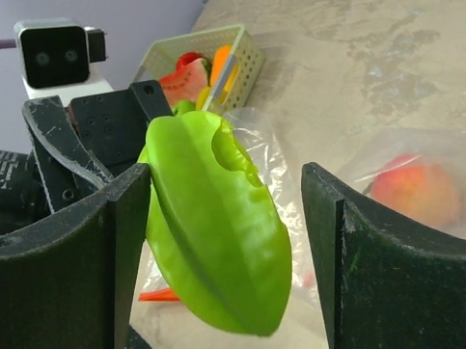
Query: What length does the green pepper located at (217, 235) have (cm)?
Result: 9.4 centimetres
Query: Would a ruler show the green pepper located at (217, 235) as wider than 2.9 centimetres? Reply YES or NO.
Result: YES
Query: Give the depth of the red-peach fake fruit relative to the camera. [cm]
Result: 33.8 centimetres
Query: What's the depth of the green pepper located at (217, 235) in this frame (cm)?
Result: 13.1 centimetres
